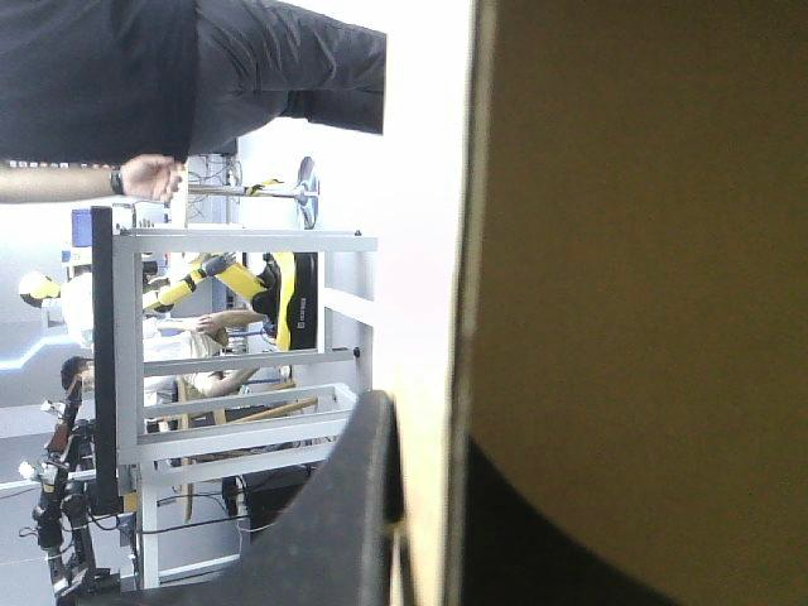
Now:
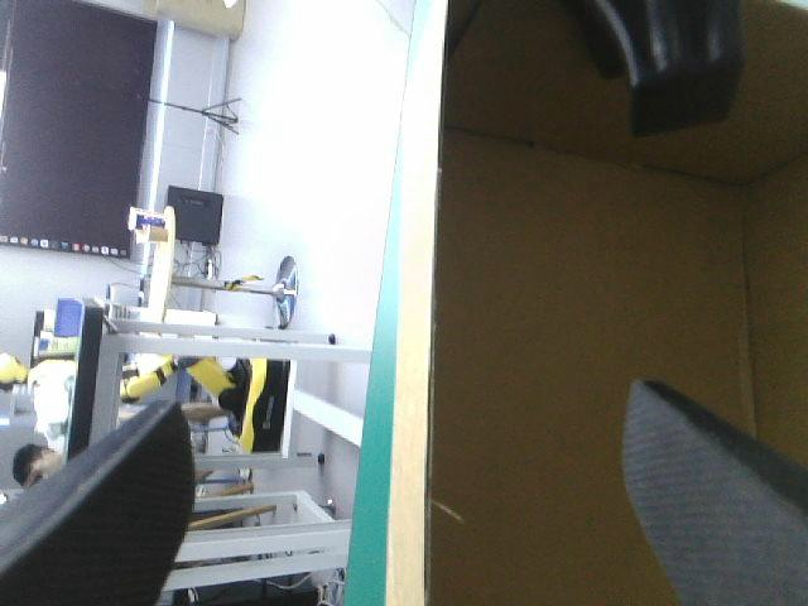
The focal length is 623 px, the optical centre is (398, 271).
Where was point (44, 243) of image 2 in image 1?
[64, 165]
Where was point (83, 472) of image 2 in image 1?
on the gripper
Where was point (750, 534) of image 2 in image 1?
on the gripper
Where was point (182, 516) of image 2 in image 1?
on the gripper
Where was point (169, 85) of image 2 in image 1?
out of view
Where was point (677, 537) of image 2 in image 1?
on the gripper
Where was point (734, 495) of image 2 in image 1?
on the gripper
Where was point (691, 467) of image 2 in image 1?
on the gripper
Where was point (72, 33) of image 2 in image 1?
out of view
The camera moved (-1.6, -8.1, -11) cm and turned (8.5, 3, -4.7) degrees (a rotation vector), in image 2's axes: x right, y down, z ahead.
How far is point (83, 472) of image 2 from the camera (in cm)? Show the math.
In image 1: it moves with the camera, so can't triangulate
Depth ≈ 8.9 cm
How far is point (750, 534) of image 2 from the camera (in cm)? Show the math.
In image 1: it moves with the camera, so can't triangulate
Depth ≈ 8.1 cm
